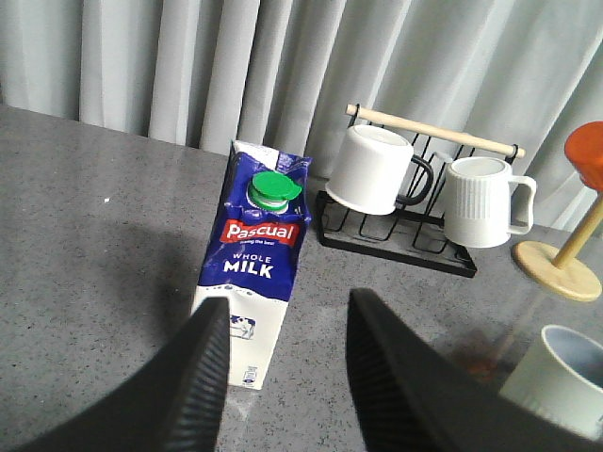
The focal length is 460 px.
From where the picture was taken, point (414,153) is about 0.573 m away.
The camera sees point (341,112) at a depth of 0.759 m.
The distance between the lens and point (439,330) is 0.540 m.
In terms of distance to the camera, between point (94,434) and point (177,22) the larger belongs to point (177,22).
